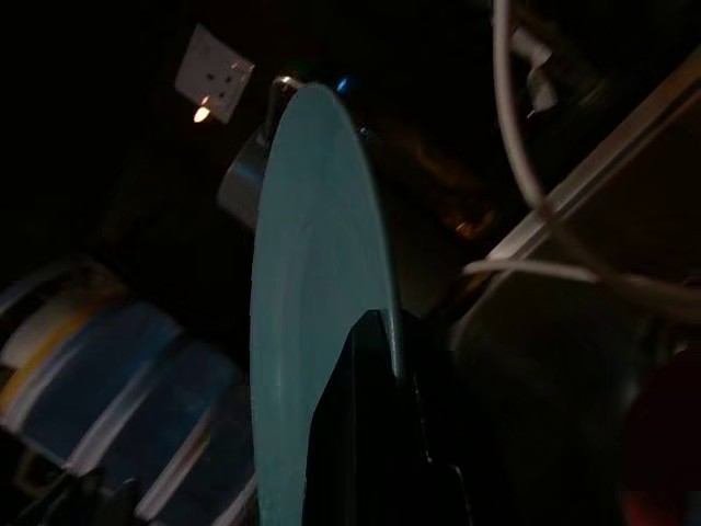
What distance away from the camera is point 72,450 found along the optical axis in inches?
21.21

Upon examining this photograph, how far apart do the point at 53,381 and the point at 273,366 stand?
17.72 inches

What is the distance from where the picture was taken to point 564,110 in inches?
16.86

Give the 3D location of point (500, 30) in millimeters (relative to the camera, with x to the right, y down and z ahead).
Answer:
(107, -162, 313)

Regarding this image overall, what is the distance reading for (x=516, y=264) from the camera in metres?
0.41

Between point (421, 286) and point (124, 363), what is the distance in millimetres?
401

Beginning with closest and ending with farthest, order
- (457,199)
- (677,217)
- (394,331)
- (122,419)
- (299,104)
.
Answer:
(394,331) → (299,104) → (677,217) → (457,199) → (122,419)

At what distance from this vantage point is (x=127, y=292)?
2.077 feet

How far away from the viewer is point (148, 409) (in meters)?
0.55

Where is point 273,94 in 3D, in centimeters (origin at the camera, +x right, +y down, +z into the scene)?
(-5.9, -12.4, 33.6)

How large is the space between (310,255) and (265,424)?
93 mm

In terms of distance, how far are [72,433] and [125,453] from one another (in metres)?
0.07

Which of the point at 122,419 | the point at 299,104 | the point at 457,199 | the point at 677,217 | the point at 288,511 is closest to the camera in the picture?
the point at 299,104

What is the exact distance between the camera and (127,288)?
64.1 centimetres

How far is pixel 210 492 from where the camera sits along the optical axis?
568 millimetres

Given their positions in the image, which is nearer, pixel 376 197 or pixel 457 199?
pixel 376 197

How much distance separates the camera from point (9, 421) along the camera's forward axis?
20.85 inches

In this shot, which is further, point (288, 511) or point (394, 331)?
point (288, 511)

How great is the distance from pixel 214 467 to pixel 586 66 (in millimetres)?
617

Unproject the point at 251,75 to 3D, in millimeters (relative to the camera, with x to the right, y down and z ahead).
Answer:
(-118, -215, 517)

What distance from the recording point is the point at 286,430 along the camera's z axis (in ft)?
0.68

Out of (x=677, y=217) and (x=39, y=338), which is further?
(x=39, y=338)

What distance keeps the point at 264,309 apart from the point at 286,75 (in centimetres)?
17.5
